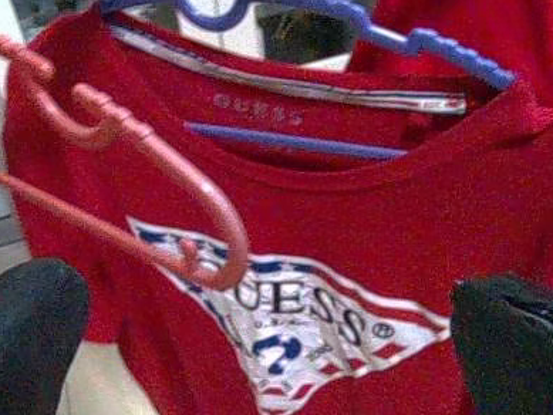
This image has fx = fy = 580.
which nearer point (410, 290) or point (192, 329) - Point (410, 290).
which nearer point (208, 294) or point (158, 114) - Point (158, 114).
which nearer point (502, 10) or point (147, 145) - Point (147, 145).
